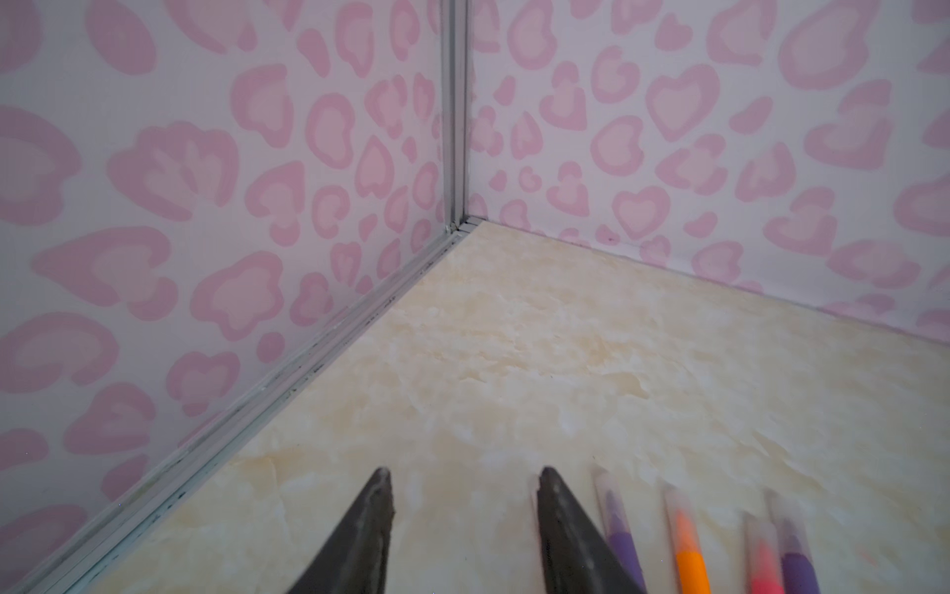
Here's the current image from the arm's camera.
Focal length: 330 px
Operator: With respect to the gripper, is the purple pen seen at column 608, row 493 located on the left or on the right?
Robot: Right for the purple pen seen at column 608, row 493.
Operator: Q: in the gripper frame, how should the end effector translate to align with the orange pen seen at column 690, row 566?
Robot: Jog 14.2 cm right and 14.2 cm down.
Operator: Is the pen cap seen at column 684, row 535 to the gripper's left or to its right?
Robot: Easy: right.
Operator: What is the forward (approach-axis) distance from the jaw tips to the orange pen seen at column 690, row 566?
Robot: Approx. 5.0 cm.
Operator: In the picture from the camera on the wrist, what's the up/down difference between the pen cap seen at column 684, row 535 and the gripper's direction line?
Robot: Roughly 14.2 cm down.
Operator: How far must the jaws travel forward to reach the level of the pen cap seen at column 684, row 535?
Robot: Looks like 6.7 cm.
Operator: Would the gripper still be short of the purple pen seen at column 608, row 493 after advancing 4 cm in the direction it points? (Y/N)
Robot: Y.
